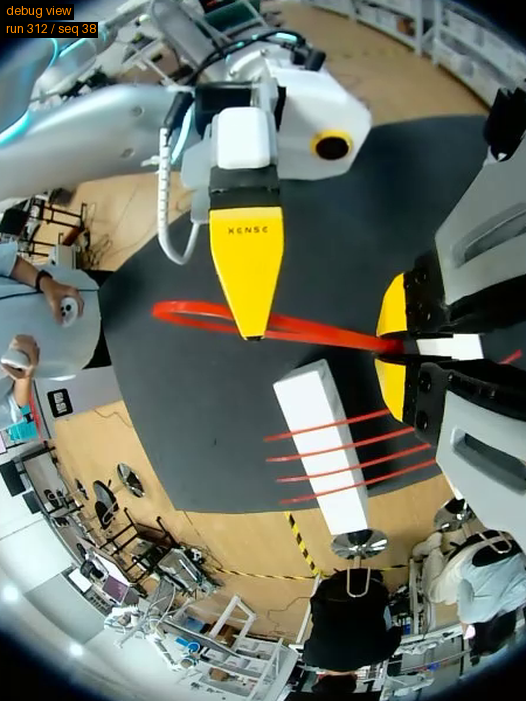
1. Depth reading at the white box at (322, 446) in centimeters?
about 30.8 centimetres
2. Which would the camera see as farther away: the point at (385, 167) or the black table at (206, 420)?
the black table at (206, 420)
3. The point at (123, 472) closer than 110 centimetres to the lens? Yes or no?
no
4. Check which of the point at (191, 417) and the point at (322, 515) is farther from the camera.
the point at (322, 515)
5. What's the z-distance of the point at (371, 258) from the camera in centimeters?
about 35.8 centimetres
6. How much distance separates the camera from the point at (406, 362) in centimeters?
about 7.8 centimetres
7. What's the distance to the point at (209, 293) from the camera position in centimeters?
about 46.6 centimetres
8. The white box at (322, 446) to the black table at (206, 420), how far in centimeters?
about 27.7 centimetres
